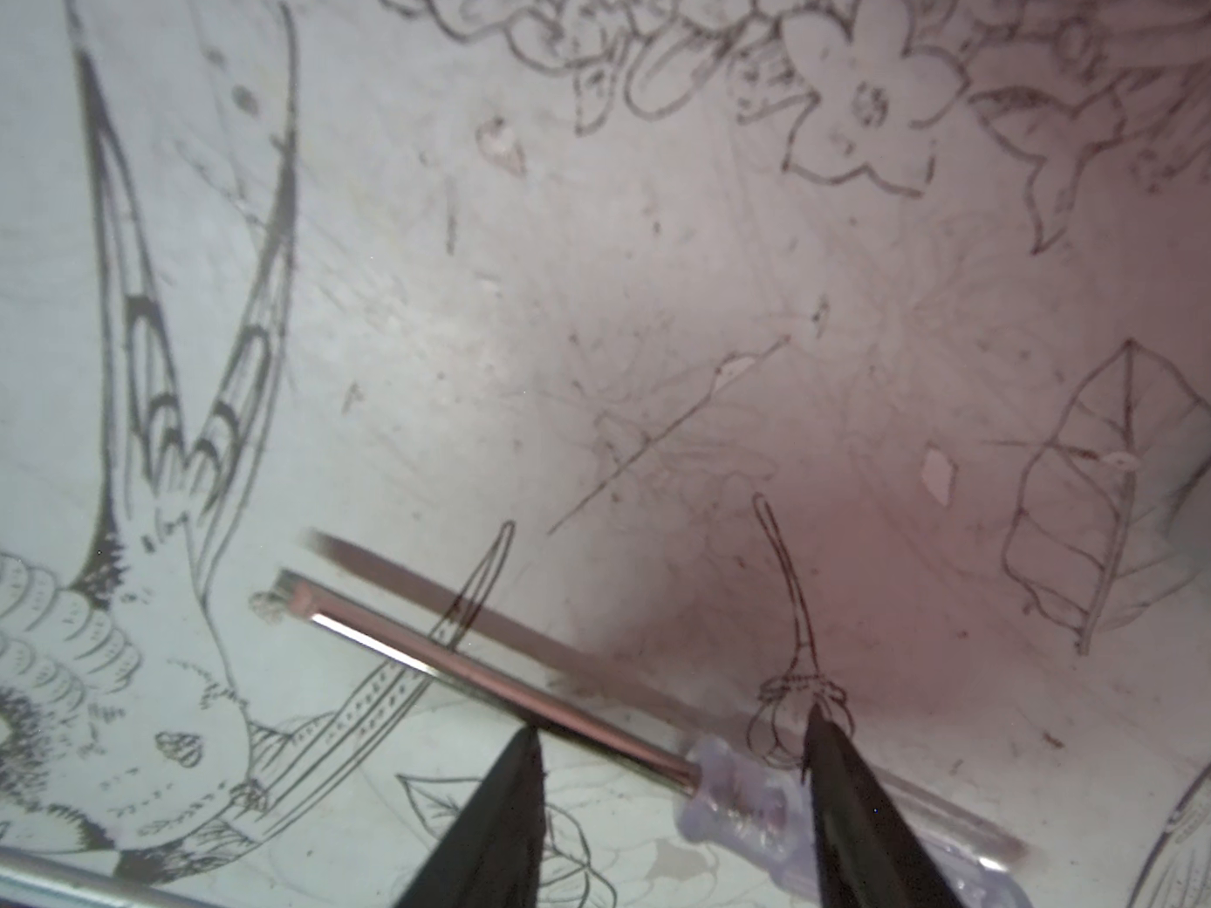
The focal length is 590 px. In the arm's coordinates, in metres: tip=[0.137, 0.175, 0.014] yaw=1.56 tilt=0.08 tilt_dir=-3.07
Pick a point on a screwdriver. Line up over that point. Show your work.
Screwdriver: at (489, 681)
Spot straight below the gripper: (669, 714)
Gap right in the image ~ -0.030 m
Gap up in the image ~ 0.008 m
Image right, in the arm's axes = (cos(yaw), sin(yaw)) = (cos(1.56), sin(1.56)) = (0.011, 1.000)
Image up, in the arm's axes = (-sin(yaw), cos(yaw)) = (-1.000, 0.011)
Move = gap right * image right + gap up * image up = -0.030 * (0.011, 1.000) + 0.008 * (-1.000, 0.011) = (-0.008, -0.030) m
Target = tip + move = (0.137, 0.175) + (-0.008, -0.030) = (0.129, 0.145) m
Length of the move = sqrt((-0.008)**2 + (-0.030)**2) = 0.031 m
Lined up already (within 0.02 m)? 0.031 >= 0.02, so no
